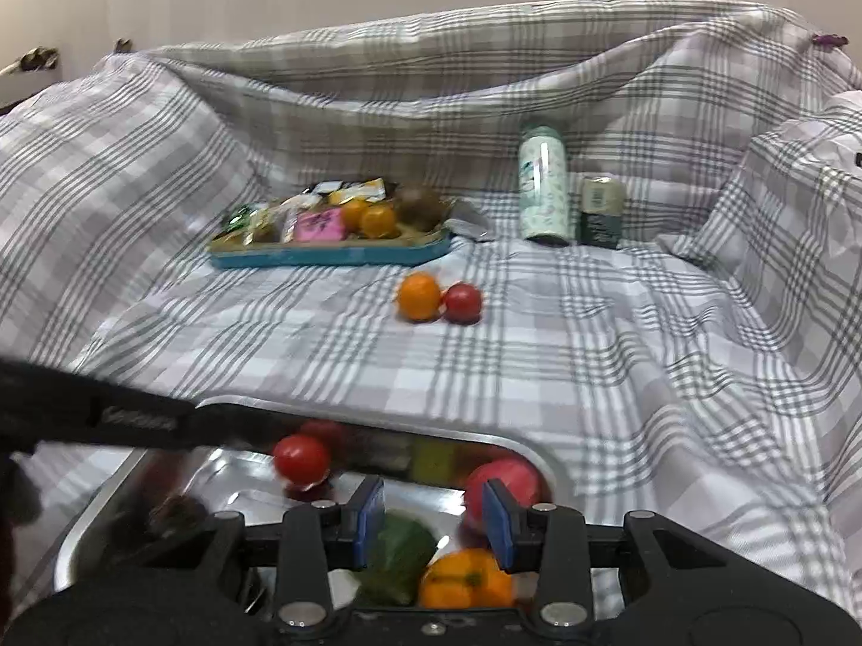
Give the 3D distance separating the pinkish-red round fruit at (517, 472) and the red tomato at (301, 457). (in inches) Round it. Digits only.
5
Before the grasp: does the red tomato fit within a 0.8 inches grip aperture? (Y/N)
N
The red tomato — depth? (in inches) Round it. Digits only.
10
